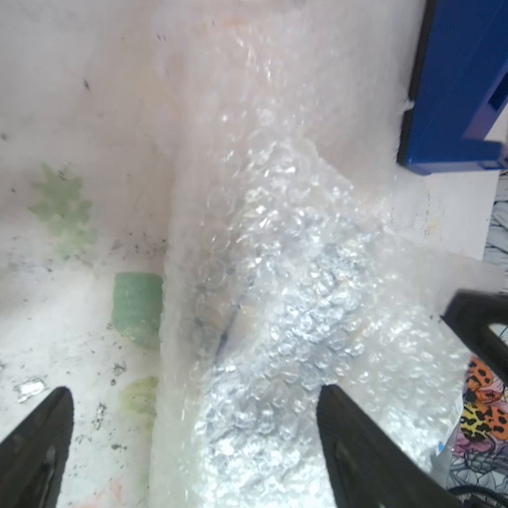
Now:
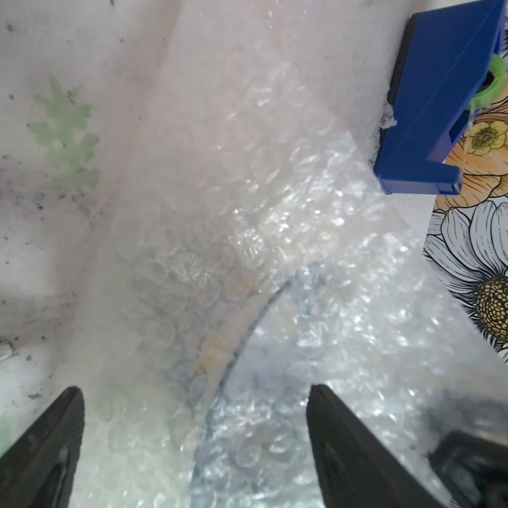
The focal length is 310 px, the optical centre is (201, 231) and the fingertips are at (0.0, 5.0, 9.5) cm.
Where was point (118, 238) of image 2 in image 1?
[121, 281]
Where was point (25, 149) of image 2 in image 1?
[30, 228]
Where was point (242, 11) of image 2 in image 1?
[217, 51]
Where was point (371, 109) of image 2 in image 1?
[379, 97]
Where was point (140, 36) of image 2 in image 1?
[117, 105]
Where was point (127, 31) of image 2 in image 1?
[104, 106]
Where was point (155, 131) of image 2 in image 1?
[143, 183]
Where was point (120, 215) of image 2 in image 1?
[121, 262]
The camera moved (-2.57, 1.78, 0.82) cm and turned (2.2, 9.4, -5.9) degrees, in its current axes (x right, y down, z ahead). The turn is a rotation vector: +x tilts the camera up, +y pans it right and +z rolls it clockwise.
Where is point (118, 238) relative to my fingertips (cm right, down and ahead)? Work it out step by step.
In image 1: (121, 281)
Lens distortion: small
With the camera's turn undone = (121, 281) rotated by (-2.2, -9.4, 5.9) degrees = (57, 285)
Shift in x = 57 - 118 = -61 px
Pixels from centre = 57 - 201 = -144 px
Depth = (focal length * move right - pixels from centre * move ahead) / shift = (310 * (-2.57) - (-144) * 0.82) / (-61) = (-796.7 - (-118.08)) / (-61) = -678.62 / (-61) = 11.1 cm
Right of the camera = (x - centre x) * depth / focal length = (118 - 201) * 11.1 / 310 = -3.0 cm
Down from the camera = (y - centre y) * depth / focal length = (238 - 231) * 11.1 / 310 = 0.3 cm
From the fingertips = (right, down, depth) - fingertips = (-3.0, 0.3, 11.1) - (0.0, 5.0, 9.5) = (-3.0, -4.7, 1.6) cm
Is that point where the fingertips would close? no
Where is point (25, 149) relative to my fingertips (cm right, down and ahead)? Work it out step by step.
In image 1: (30, 228)
Lens distortion: small, but non-square pixels can throw off triangulation
Depth by eye ~ 8.9 cm
Right of the camera ~ -5.0 cm
Down from the camera ~ -2.2 cm
From the fingertips = (right, down, depth) - fingertips = (-5.0, -2.2, 8.9) - (0.0, 5.0, 9.5) = (-5.0, -7.2, -0.6) cm
Is that point where the fingertips would close? no
